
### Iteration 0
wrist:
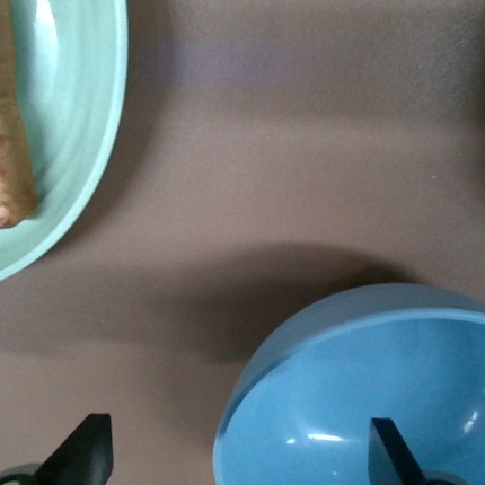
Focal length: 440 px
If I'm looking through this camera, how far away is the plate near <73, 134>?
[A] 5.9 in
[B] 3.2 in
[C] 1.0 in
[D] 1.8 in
[A] 5.9 in
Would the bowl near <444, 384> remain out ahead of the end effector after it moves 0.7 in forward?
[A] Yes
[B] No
[A] Yes

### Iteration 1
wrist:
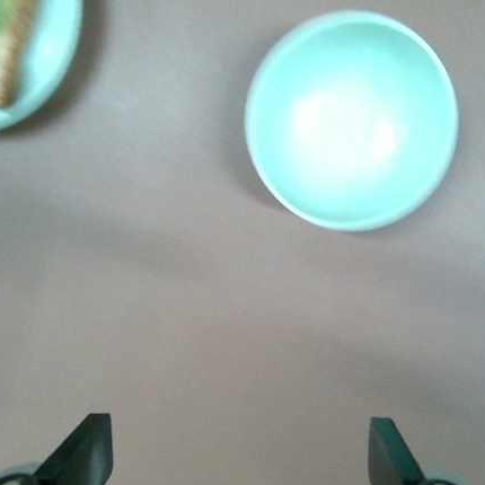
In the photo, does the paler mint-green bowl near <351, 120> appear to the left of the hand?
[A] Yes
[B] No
[B] No

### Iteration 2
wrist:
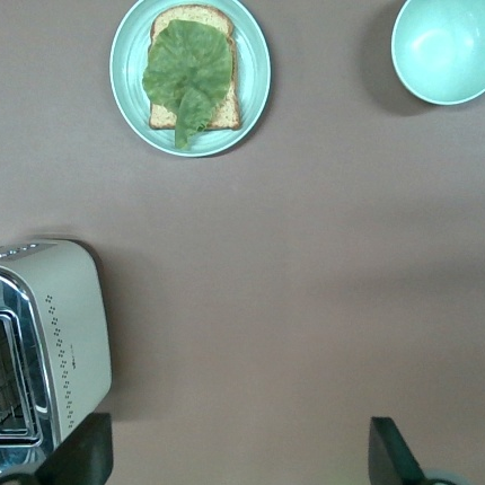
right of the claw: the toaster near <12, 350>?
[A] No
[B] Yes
[A] No
